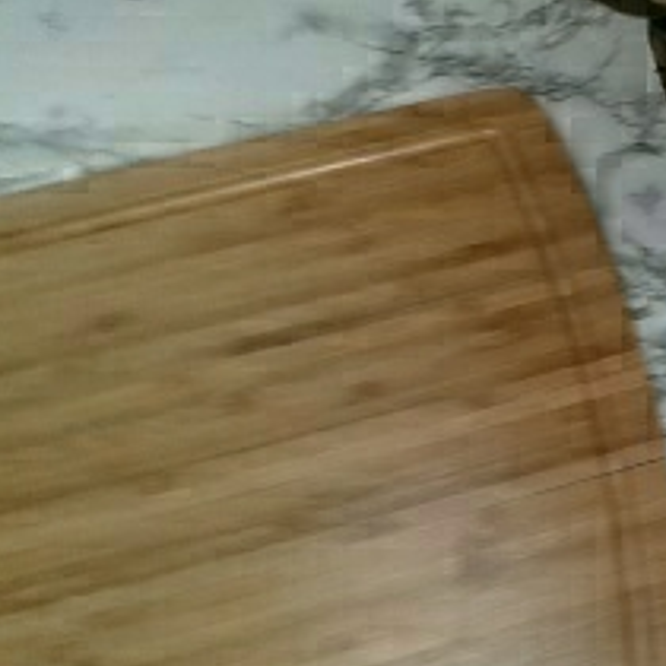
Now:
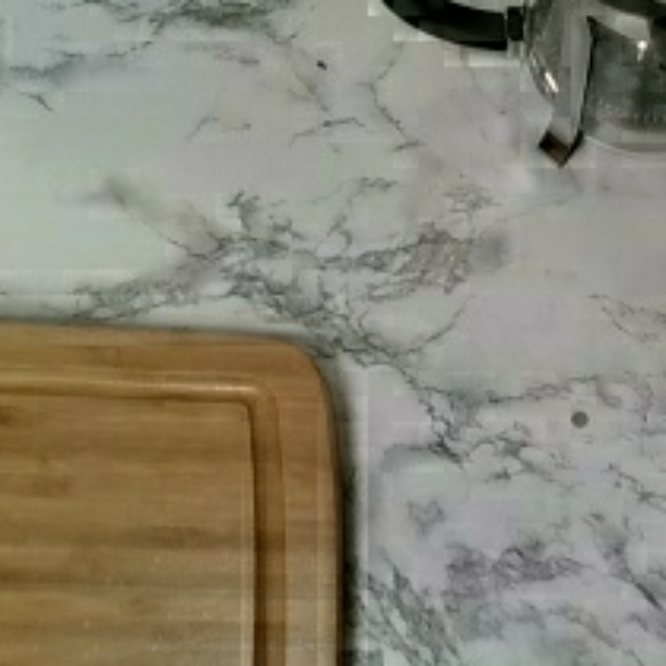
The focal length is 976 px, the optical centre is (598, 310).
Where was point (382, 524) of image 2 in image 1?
[616, 215]
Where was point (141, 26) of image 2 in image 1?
out of view
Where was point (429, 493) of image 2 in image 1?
[644, 182]
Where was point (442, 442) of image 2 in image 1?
[640, 142]
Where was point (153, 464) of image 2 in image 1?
[434, 205]
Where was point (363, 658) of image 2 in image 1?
[635, 313]
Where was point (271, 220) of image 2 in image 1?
[443, 8]
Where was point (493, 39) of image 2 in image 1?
out of view
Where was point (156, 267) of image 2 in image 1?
[367, 71]
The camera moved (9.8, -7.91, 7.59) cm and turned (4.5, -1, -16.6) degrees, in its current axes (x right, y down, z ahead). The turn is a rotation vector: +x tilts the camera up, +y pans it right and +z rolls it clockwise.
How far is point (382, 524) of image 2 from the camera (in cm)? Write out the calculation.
Same point in image 1: (616, 215)
Lens distortion: small
With the camera's turn undone = (616, 215) rotated by (-4.5, 1, 16.6) degrees = (648, 302)
Parallax in x = 648 - 382 = 266 px
Pixels from centre = 648 - 598 = 50 px
Depth = (focal length * move right - pixels from centre * move ahead) / parallax = (976 * 9.8 - 50 * 7.59) / 266 = (9564.8 - 379.5) / 266 = 9185.3 / 266 = 34.5 cm
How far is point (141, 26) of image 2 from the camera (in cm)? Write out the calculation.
Same point in image 1: out of view, so can't triangulate
Depth ≈ 38.8 cm
